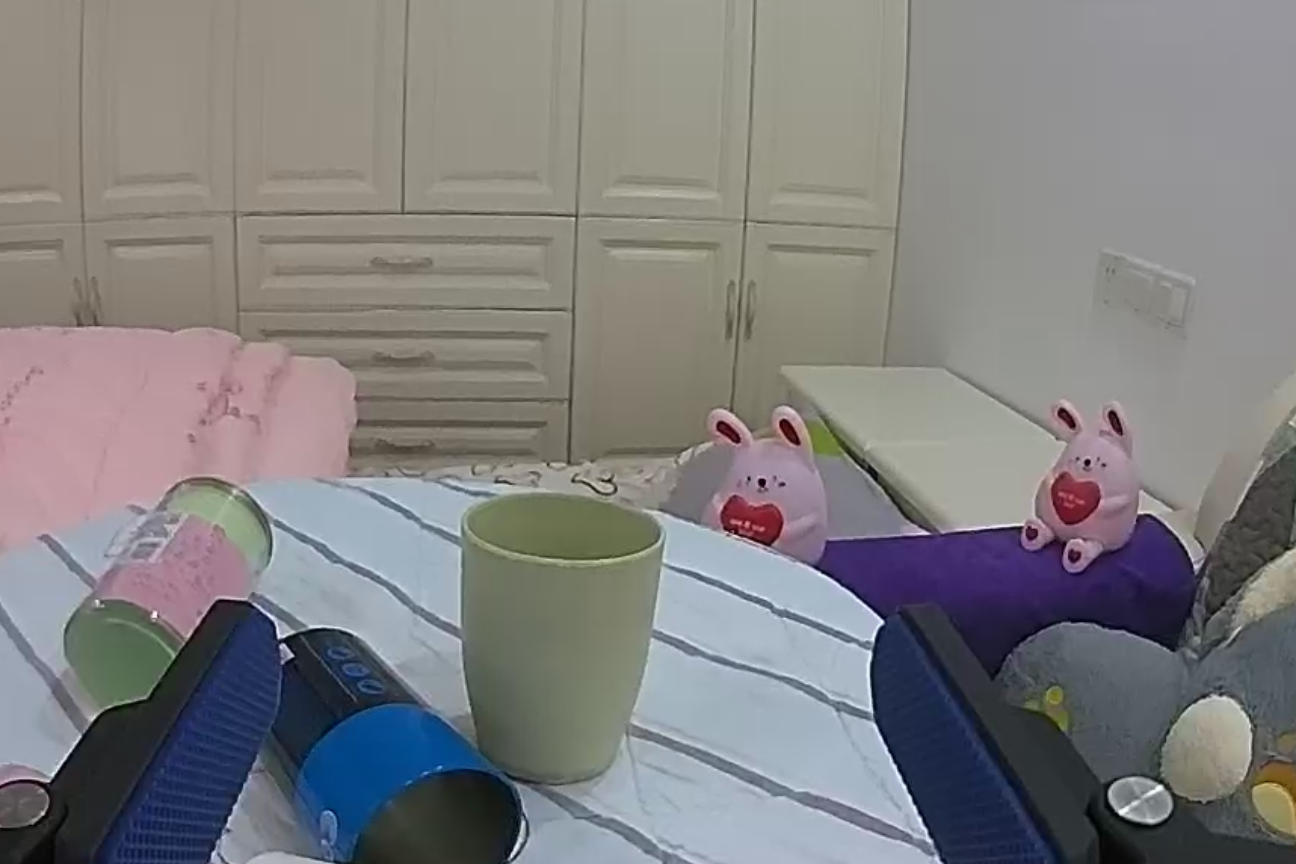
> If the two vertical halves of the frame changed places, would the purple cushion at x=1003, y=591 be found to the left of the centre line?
yes
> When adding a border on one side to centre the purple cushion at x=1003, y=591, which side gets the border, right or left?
right
